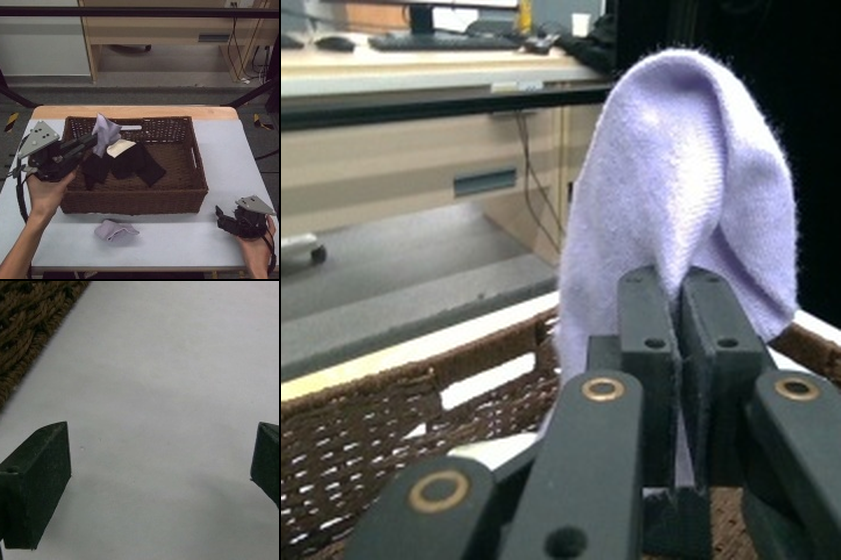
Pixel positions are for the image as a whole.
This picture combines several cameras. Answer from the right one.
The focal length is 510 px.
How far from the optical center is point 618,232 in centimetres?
12.7

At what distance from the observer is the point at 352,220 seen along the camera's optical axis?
1516 millimetres

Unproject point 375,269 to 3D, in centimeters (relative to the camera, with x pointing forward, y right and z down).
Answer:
(194.7, -67.6, -3.9)

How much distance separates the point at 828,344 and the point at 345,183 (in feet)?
4.552

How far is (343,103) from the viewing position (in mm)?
1097

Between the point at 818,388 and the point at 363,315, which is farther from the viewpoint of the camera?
the point at 363,315

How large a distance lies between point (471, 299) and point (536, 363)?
4.611 feet

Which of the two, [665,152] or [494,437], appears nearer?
[665,152]

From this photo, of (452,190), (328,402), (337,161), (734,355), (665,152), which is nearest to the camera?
(734,355)

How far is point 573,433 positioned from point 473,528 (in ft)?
0.052

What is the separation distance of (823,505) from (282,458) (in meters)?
0.332

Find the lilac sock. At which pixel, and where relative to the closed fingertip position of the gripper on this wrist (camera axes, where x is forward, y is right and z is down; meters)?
(680, 199), offset (-0.003, 0.004, -0.025)

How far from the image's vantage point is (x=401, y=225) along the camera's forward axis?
2.274 m

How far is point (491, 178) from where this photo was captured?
168.0 cm

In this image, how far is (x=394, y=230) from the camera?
222.8 cm

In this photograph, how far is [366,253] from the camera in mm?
2050

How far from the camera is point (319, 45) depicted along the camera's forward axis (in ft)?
4.768

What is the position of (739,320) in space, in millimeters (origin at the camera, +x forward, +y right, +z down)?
(84, 31, 7)
